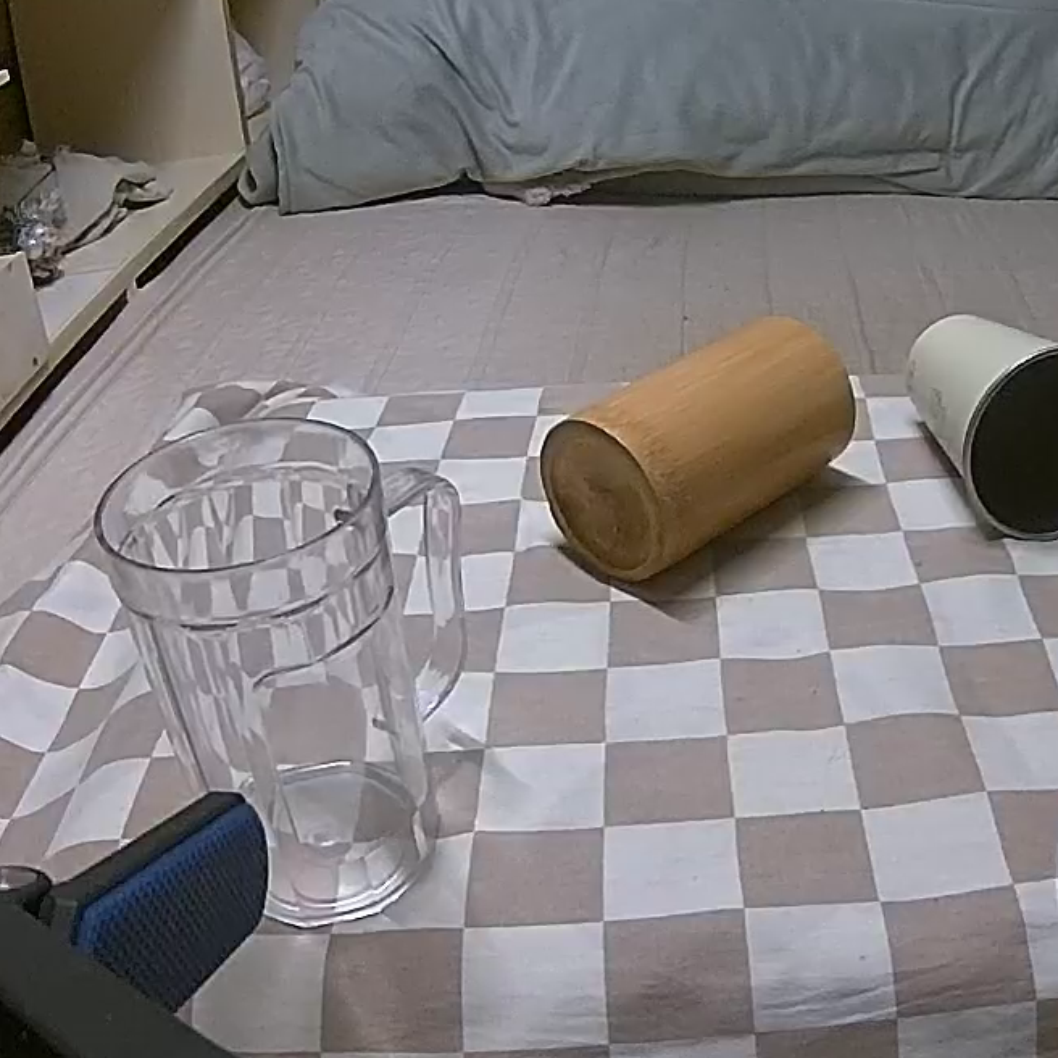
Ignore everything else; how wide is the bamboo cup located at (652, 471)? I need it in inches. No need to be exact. 3 inches
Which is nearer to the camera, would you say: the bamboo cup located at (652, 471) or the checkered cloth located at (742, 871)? the checkered cloth
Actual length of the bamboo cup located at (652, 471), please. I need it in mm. 134 millimetres
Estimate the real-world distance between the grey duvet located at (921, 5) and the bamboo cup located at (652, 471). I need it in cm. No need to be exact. 86 centimetres
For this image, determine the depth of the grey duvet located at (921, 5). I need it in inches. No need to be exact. 43 inches
